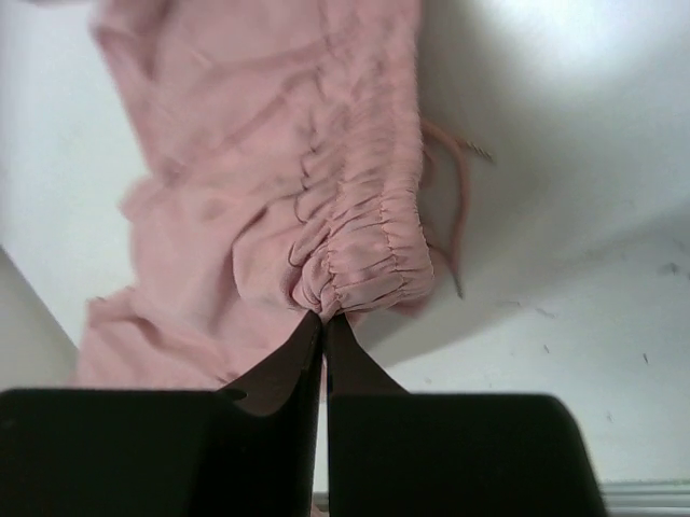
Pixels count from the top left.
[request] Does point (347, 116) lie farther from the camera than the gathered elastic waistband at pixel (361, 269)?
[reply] yes
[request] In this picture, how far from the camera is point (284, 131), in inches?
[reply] The depth is 10.0 inches.
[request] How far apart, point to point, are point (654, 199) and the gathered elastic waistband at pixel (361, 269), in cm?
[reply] Roughly 15.5 centimeters.
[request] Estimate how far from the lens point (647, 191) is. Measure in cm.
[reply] The depth is 19.5 centimeters.
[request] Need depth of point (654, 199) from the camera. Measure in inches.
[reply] 7.7 inches, roughly.
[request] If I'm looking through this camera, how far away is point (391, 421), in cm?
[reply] About 3.2 centimeters from the camera.
